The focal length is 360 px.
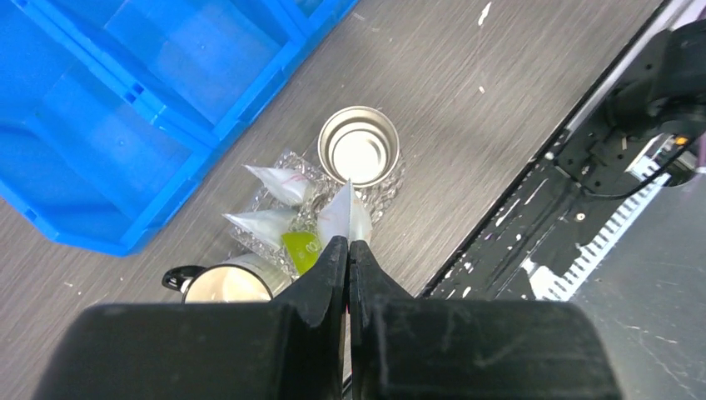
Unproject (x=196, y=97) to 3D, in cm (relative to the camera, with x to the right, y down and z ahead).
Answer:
(-18.7, -12.6, 43.0)

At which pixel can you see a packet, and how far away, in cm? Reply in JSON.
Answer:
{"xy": [340, 218], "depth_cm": 15.1}

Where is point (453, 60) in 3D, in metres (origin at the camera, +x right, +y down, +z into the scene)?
(0.119, -0.168, 0.425)

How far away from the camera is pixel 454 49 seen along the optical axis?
0.42 meters

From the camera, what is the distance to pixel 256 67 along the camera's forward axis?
0.43m

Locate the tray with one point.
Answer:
(385, 189)

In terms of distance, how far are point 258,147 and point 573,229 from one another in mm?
383

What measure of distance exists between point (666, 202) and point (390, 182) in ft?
1.06

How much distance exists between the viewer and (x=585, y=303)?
0.42 meters

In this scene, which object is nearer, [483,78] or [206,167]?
[206,167]

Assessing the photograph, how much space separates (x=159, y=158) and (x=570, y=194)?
1.613ft

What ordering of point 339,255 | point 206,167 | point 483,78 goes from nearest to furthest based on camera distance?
point 339,255 → point 206,167 → point 483,78

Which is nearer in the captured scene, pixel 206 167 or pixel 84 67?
pixel 206 167

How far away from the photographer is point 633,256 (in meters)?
0.41

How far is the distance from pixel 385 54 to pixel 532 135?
19.9cm

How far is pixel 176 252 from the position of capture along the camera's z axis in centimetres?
43.5

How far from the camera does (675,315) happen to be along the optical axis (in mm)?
412

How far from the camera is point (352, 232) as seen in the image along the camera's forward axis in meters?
0.15

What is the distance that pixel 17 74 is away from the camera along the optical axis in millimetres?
392
